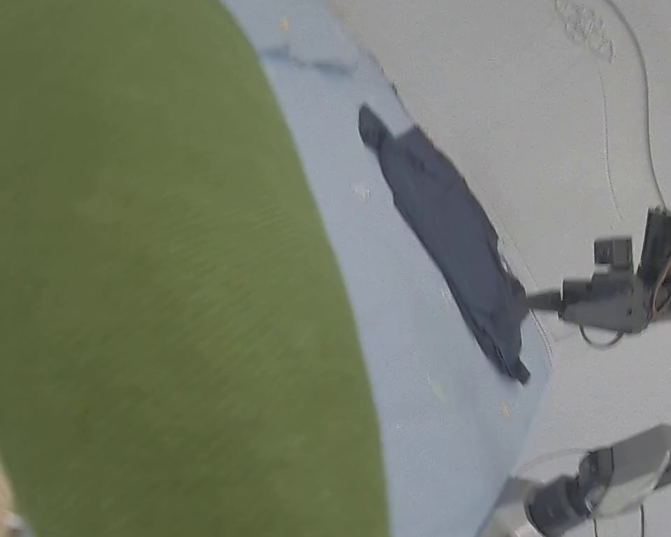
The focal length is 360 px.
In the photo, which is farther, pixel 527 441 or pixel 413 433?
pixel 527 441

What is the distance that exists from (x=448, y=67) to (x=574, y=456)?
41.90 inches

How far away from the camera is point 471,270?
0.803m

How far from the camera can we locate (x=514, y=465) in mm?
581

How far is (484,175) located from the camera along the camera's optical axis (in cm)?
103.7

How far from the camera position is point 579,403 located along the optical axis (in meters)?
0.886

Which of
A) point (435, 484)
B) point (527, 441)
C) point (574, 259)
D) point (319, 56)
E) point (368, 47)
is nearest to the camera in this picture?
point (435, 484)

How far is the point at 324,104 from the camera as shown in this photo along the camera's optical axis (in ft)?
2.357

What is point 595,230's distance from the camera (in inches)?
34.16

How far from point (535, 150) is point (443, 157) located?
260 millimetres

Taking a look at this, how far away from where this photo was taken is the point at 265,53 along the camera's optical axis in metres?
0.658

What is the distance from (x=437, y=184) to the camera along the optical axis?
0.925m

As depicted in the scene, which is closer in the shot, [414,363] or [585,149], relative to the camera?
[414,363]

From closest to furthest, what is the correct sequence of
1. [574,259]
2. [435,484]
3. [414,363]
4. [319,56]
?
[435,484] < [414,363] < [319,56] < [574,259]

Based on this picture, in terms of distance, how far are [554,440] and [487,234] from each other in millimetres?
553

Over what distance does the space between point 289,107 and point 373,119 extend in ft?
0.904

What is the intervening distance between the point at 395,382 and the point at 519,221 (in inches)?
29.47

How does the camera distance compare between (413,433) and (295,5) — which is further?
(295,5)

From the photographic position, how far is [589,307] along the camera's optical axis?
35.2 centimetres

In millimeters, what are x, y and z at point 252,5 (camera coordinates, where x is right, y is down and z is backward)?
(-151, -534, -619)

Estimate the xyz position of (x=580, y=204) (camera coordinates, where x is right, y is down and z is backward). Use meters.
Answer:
(0.660, -0.167, -0.883)

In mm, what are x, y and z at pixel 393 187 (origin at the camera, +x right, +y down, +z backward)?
(119, -164, -729)

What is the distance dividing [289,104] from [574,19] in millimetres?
837
